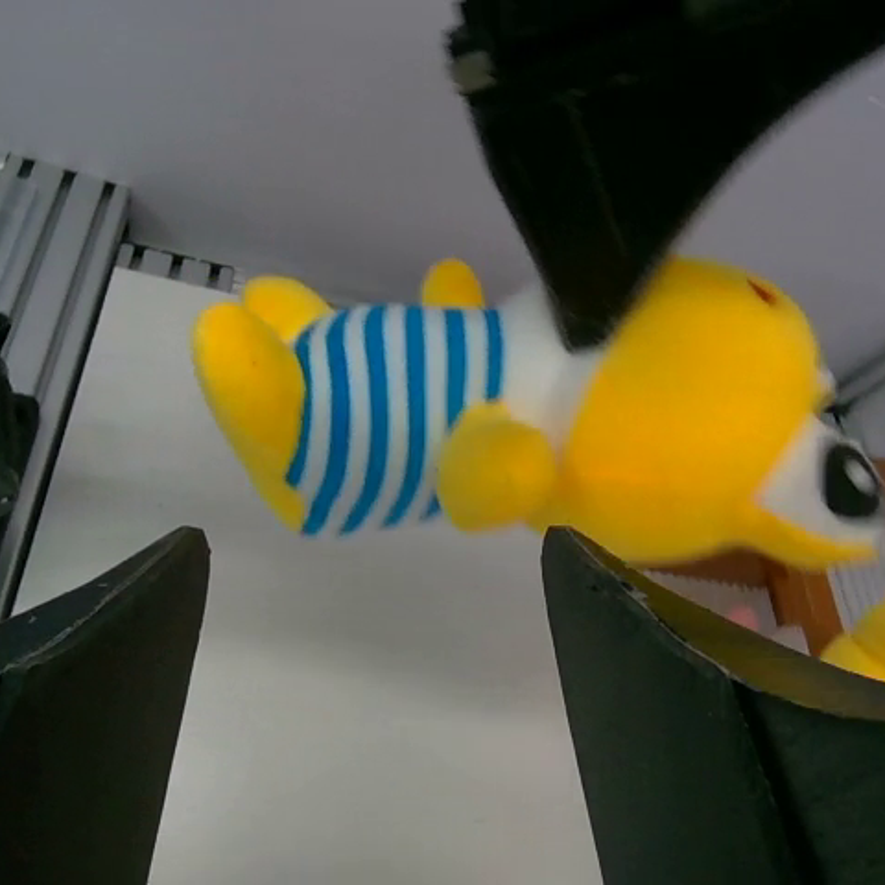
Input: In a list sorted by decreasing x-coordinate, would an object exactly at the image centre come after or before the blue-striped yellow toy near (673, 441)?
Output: After
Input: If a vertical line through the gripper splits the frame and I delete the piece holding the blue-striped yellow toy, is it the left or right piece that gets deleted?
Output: Right
